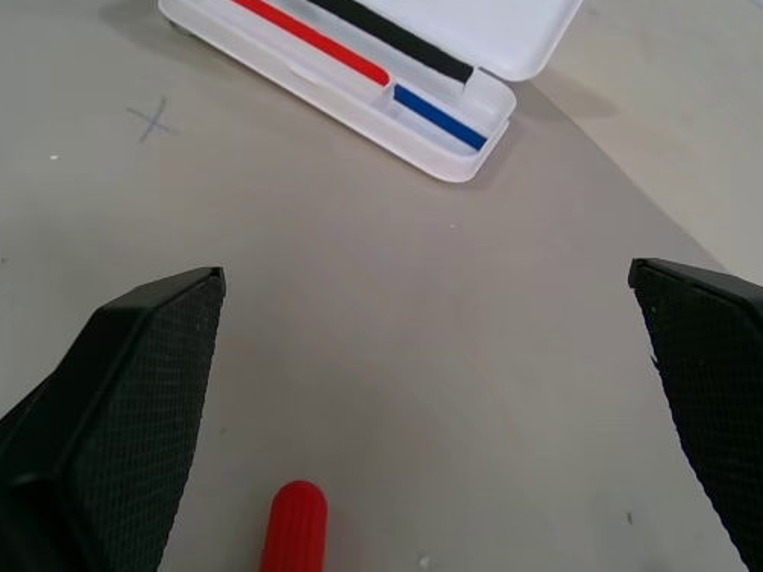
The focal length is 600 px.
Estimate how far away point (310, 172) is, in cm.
27.1
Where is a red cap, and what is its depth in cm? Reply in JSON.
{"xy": [295, 540], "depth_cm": 15.1}
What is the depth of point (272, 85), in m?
0.302
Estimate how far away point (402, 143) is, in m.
0.281
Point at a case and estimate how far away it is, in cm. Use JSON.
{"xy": [376, 6], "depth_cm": 32.4}
